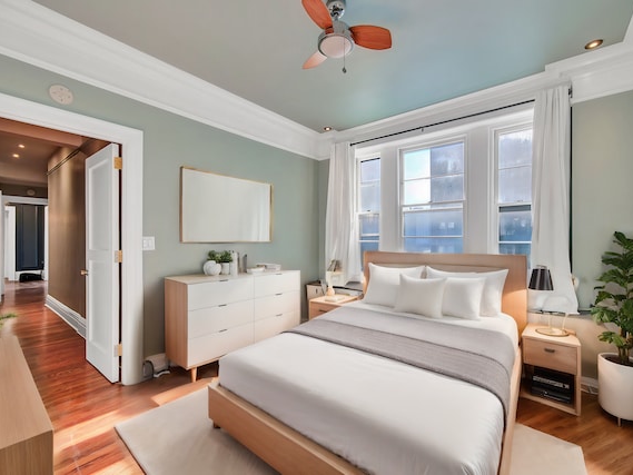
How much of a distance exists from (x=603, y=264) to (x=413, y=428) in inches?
98.0

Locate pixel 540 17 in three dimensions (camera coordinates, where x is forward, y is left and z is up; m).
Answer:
(2.02, -1.53, 1.50)

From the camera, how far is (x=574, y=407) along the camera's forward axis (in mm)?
2239

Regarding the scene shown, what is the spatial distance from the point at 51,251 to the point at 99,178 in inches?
145

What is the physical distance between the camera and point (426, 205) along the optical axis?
364 centimetres

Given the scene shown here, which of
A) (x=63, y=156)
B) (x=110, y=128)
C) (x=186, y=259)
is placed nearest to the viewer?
(x=110, y=128)

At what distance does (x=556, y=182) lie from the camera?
2617 mm

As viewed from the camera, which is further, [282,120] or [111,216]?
[282,120]

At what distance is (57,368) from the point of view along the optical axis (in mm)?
2887

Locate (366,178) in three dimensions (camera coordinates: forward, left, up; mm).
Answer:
(4215, -710, 836)

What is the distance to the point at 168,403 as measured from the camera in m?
2.35

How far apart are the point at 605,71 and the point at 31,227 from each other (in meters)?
12.0

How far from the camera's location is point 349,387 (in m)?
1.45

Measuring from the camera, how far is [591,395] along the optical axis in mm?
2470

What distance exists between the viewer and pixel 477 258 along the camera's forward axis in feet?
10.1

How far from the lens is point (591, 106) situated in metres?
2.57

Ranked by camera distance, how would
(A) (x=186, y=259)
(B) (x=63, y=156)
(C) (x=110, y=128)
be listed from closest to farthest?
(C) (x=110, y=128) < (A) (x=186, y=259) < (B) (x=63, y=156)

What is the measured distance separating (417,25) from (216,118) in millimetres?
2122

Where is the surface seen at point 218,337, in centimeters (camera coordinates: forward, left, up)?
(286, 94, -96)

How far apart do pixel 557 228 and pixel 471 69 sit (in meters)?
1.60

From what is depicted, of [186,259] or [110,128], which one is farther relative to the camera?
[186,259]

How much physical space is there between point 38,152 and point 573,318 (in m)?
7.31
